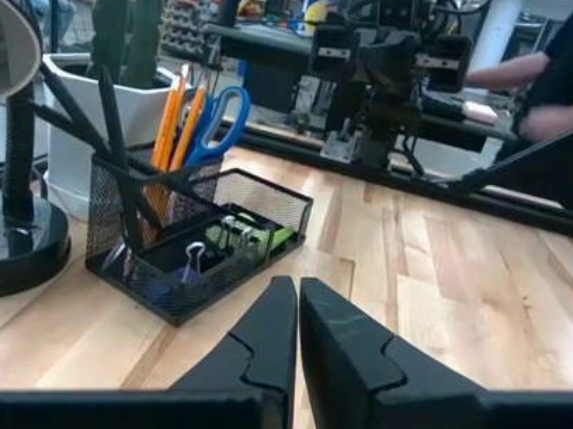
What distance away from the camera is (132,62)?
43.9 cm

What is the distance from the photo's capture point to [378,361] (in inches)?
2.62

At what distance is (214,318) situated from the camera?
0.368 m

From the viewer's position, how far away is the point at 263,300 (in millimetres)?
90

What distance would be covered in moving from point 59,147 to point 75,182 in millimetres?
38

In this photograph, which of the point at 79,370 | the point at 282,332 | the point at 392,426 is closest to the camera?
the point at 392,426

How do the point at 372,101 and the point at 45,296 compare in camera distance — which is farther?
the point at 372,101

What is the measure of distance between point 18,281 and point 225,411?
36.7 centimetres

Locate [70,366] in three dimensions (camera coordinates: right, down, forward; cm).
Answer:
(-14.3, 10.1, 29.1)

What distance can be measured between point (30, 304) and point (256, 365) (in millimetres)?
331

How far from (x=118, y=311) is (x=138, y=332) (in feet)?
0.094

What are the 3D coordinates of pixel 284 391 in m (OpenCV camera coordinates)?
(0.000, 0.023, 0.059)

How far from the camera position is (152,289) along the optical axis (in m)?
0.367

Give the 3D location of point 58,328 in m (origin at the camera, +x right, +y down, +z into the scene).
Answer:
(-0.165, 0.083, 0.317)

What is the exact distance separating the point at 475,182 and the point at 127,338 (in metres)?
0.664

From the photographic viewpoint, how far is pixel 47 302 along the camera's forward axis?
33.8 centimetres

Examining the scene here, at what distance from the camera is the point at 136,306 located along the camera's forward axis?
36.2cm

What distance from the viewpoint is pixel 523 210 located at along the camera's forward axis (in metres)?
0.799

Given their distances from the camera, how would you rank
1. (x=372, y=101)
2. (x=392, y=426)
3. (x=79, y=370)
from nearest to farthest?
(x=392, y=426)
(x=79, y=370)
(x=372, y=101)

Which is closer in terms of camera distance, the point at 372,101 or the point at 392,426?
the point at 392,426

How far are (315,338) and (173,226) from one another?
0.355 meters

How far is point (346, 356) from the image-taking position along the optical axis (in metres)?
0.069

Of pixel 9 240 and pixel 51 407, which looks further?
pixel 9 240
